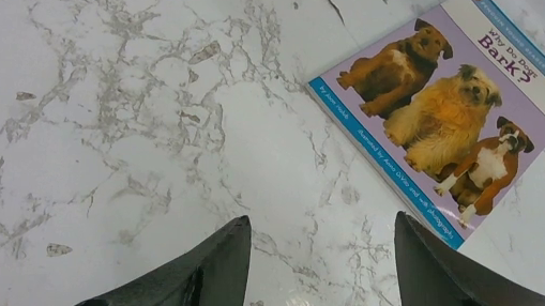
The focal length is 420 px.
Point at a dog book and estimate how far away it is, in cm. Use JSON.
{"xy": [452, 102], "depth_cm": 33.2}
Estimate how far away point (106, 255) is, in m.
0.215
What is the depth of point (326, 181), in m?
0.274
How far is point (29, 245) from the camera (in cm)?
20.5
